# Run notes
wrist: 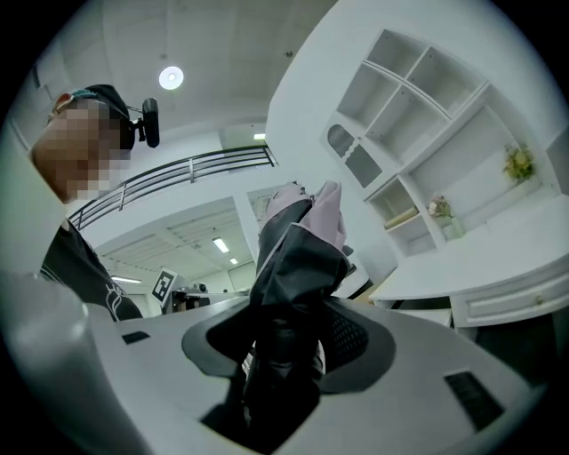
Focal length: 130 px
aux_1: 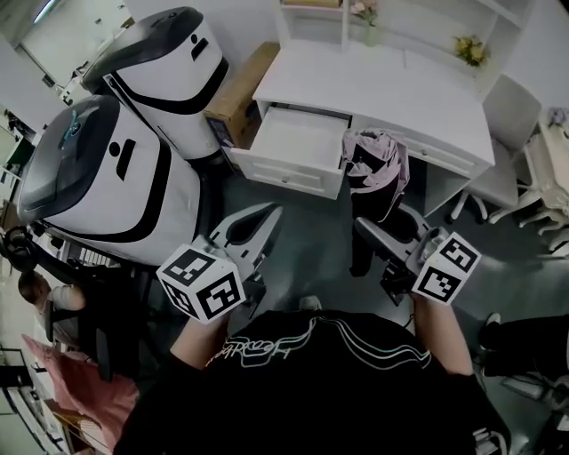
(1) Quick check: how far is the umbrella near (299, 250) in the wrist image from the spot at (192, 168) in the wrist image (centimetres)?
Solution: approx. 297.6 centimeters
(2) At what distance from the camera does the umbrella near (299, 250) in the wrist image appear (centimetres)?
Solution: approx. 9.4 centimeters
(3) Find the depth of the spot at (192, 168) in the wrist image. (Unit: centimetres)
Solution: approx. 215.8 centimeters
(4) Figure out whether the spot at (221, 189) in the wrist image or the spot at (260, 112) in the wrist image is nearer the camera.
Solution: the spot at (221, 189) in the wrist image
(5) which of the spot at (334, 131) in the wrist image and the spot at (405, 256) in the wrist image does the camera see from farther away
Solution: the spot at (334, 131) in the wrist image
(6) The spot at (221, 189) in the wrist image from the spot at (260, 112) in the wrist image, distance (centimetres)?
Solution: approx. 294.3 centimeters
